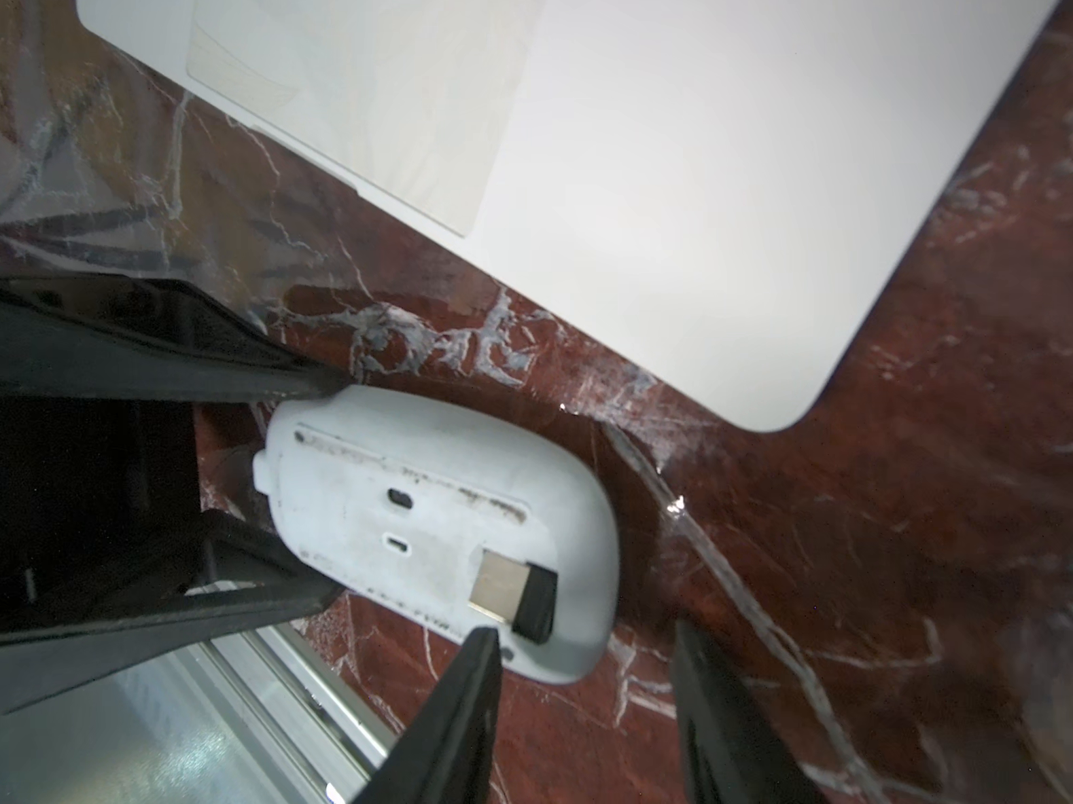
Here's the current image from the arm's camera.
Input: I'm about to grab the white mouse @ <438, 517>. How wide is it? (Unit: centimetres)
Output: roughly 5.3cm
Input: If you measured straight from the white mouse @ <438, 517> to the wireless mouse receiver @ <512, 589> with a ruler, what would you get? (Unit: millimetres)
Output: roughly 23mm
